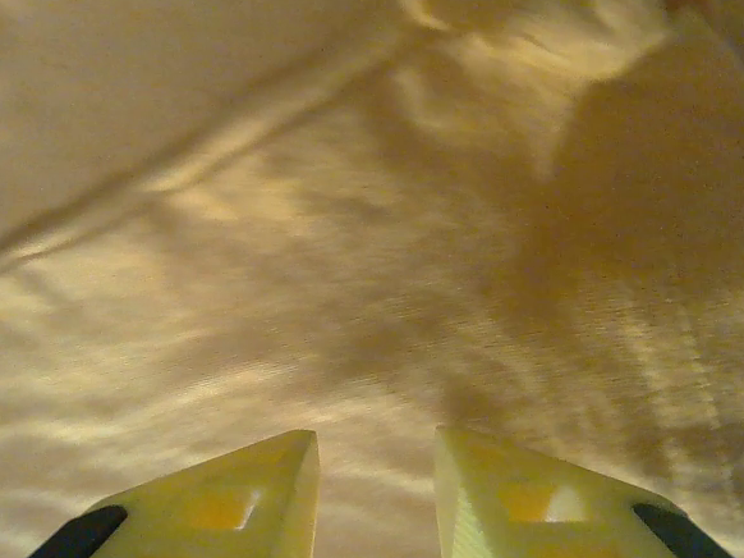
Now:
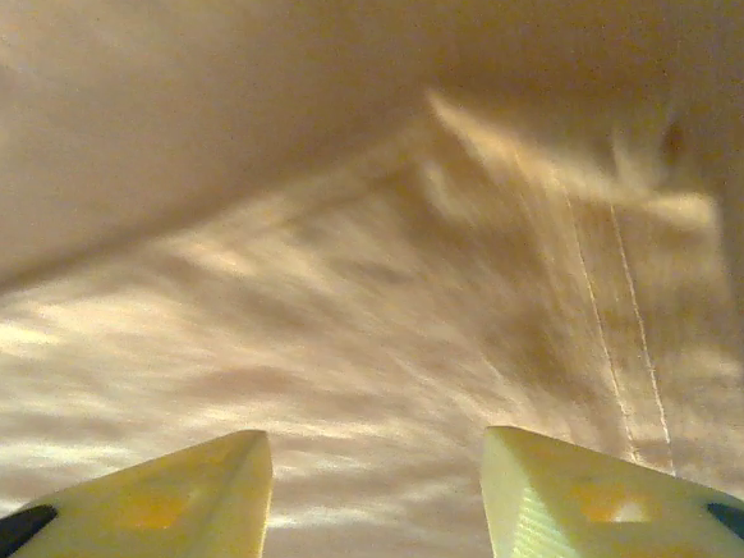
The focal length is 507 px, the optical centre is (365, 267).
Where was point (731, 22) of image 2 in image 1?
out of view
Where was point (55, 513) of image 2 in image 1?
on the gripper
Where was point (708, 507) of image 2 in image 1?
on the gripper
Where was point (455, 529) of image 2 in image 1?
out of view
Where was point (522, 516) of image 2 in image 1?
on the gripper
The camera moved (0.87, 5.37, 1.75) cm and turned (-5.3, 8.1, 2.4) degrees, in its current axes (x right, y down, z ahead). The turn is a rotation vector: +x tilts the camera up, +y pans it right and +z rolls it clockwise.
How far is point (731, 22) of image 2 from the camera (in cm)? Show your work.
Same point in image 1: out of view, so can't triangulate
Depth ≈ 7.1 cm
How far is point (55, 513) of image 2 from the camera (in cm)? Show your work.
Same point in image 1: it moves with the camera, so can't triangulate
Depth ≈ 6.3 cm
